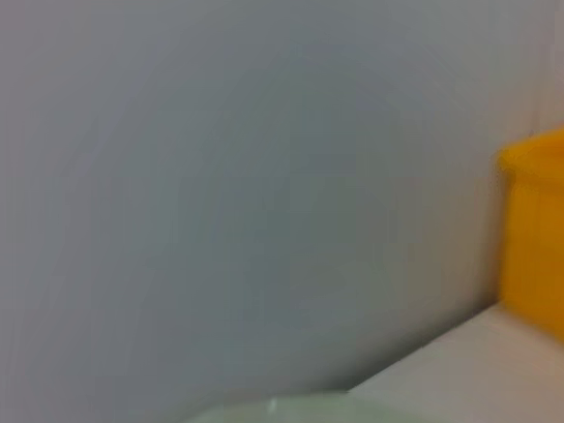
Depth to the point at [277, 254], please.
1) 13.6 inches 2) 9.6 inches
1) 13.6 inches

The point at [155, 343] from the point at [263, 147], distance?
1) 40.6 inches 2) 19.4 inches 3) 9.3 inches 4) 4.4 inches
4) 4.4 inches

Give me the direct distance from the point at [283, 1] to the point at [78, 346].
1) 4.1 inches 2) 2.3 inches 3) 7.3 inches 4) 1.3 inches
3) 7.3 inches

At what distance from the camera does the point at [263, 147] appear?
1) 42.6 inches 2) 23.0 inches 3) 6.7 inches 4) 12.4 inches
4) 12.4 inches

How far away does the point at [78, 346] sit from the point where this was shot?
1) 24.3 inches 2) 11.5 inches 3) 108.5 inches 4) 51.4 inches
2) 11.5 inches

